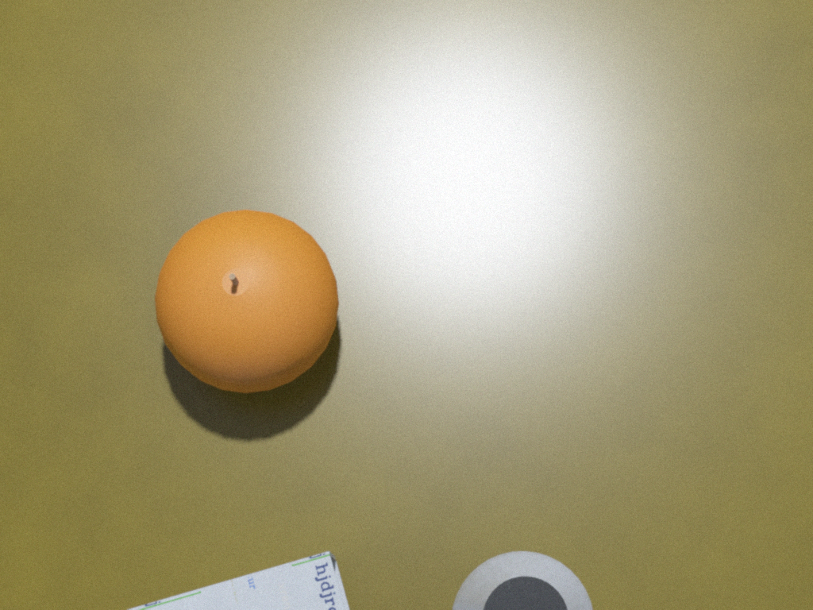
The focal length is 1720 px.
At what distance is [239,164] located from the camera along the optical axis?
762 millimetres

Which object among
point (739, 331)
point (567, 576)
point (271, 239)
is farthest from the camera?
point (739, 331)

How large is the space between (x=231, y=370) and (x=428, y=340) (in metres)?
0.097

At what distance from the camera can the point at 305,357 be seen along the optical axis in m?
0.696

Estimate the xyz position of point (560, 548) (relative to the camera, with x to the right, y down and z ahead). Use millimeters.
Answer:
(65, 102, 721)

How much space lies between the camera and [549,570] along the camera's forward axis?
0.624 metres

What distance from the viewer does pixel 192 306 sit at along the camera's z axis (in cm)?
68.1

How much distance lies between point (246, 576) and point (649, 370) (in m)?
0.192

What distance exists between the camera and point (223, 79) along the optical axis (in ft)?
2.528

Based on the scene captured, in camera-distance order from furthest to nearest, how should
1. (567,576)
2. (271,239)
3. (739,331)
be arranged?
1. (739,331)
2. (271,239)
3. (567,576)

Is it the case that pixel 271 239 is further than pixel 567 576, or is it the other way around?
pixel 271 239

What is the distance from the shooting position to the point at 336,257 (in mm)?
751

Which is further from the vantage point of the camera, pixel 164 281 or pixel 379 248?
pixel 379 248

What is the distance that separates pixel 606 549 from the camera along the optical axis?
720 mm

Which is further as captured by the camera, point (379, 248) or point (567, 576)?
point (379, 248)

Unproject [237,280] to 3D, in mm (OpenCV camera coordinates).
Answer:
(-66, -10, 675)

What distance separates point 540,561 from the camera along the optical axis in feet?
2.065

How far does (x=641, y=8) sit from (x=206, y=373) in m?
0.258

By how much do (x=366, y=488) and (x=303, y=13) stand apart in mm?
217

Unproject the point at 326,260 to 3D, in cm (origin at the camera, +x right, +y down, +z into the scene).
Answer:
(-3.3, -1.8, 70.7)

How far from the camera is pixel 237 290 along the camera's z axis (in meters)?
0.678

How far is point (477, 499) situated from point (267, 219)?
148 mm

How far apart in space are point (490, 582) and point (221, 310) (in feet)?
0.505
